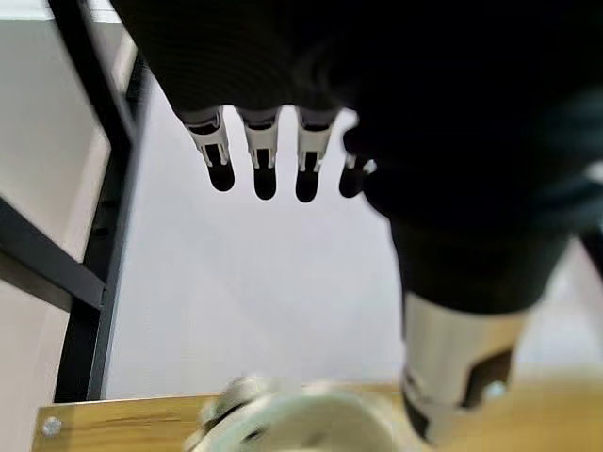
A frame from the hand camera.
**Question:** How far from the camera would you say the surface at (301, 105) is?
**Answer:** Around 7.8 cm.

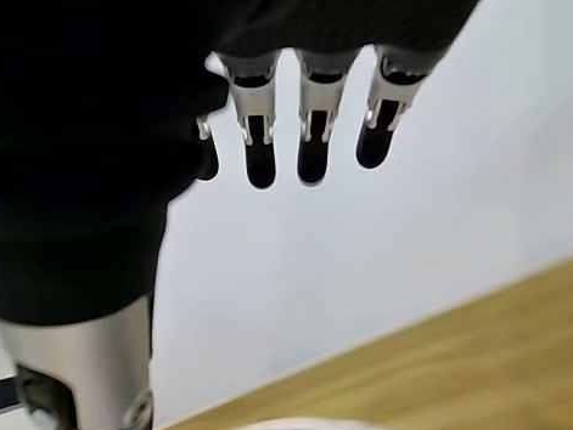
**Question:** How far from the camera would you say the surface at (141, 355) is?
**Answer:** Around 7.1 cm.

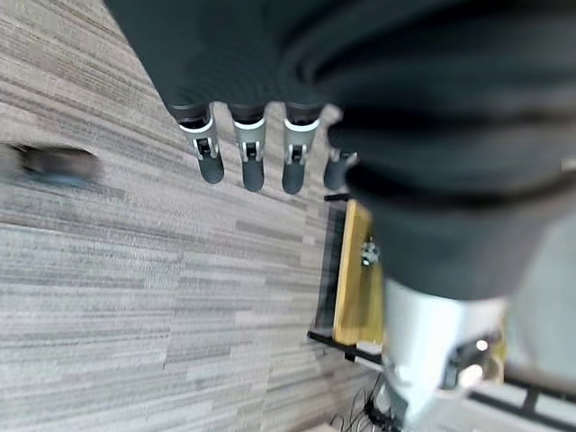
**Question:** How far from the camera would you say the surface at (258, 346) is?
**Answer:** Around 84.4 cm.

